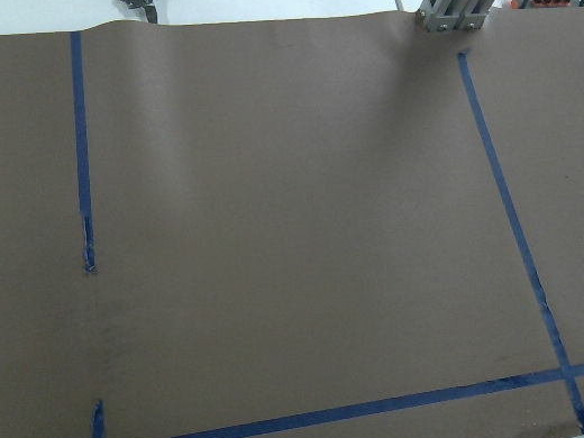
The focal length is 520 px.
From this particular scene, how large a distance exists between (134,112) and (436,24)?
332 mm

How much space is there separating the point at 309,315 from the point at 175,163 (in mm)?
188

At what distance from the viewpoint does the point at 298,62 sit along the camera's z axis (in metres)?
0.551

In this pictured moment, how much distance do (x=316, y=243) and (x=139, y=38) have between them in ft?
0.910

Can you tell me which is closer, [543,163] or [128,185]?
[128,185]

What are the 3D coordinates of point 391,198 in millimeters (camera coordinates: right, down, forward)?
(96, -20, 505)

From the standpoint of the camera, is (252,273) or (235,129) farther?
(235,129)

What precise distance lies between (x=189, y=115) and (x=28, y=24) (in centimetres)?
29.8

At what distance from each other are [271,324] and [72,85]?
30.0 cm

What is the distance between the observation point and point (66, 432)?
1.297 feet

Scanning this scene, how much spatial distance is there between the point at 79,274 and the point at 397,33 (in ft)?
1.348

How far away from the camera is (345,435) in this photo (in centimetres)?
41.9

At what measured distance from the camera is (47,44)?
52.4 cm

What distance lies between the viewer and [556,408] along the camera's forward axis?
1.468 feet

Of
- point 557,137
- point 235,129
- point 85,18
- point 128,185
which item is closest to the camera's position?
point 128,185

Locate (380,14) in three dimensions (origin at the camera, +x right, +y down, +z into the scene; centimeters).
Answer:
(9.7, -22.5, 58.6)

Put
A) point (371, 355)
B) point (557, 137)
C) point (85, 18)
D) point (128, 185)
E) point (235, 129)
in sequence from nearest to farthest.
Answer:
1. point (371, 355)
2. point (128, 185)
3. point (235, 129)
4. point (557, 137)
5. point (85, 18)

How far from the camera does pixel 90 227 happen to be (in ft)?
1.506

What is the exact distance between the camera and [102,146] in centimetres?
49.0

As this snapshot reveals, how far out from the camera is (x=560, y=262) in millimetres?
501

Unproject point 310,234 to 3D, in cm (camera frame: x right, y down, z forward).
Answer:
(1.7, 1.4, 48.1)

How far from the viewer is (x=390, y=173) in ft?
1.690

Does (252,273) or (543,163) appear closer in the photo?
(252,273)
